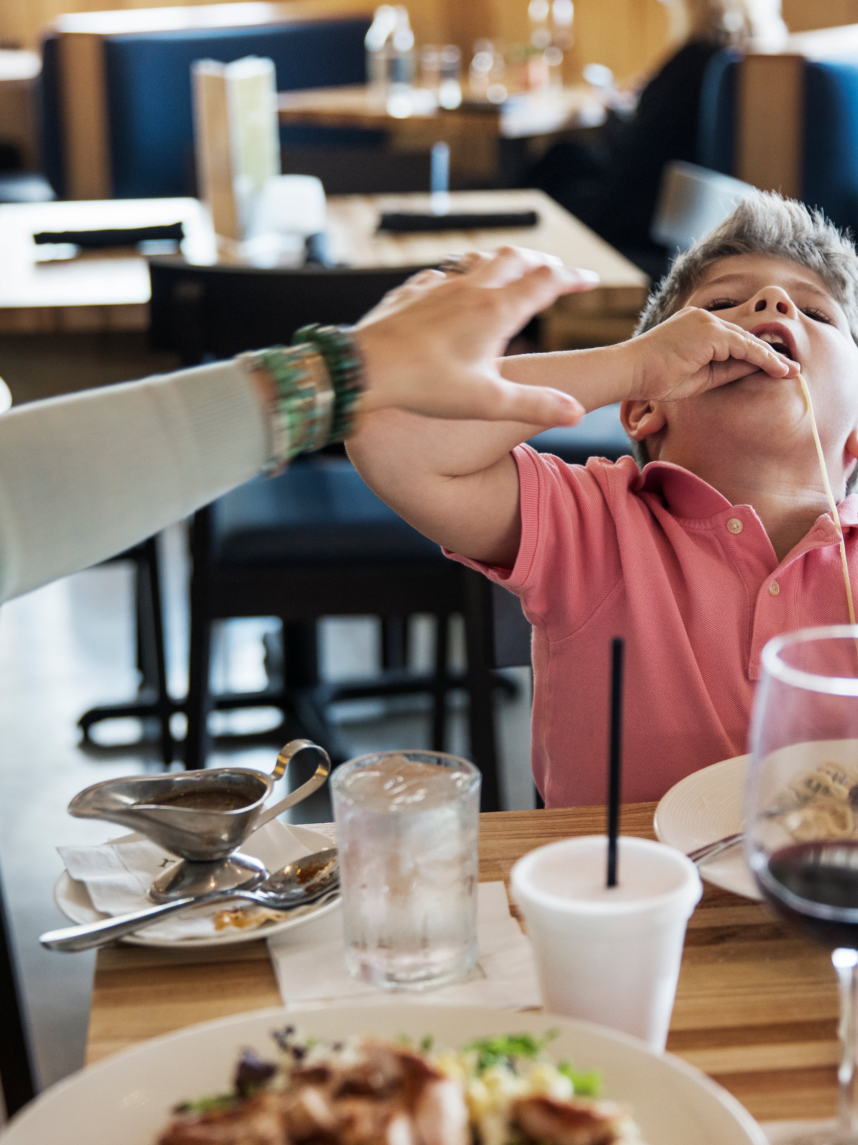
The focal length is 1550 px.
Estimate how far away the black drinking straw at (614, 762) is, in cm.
78.0
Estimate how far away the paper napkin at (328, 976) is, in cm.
91.1
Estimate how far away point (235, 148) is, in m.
3.10
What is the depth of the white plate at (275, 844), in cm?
96.4
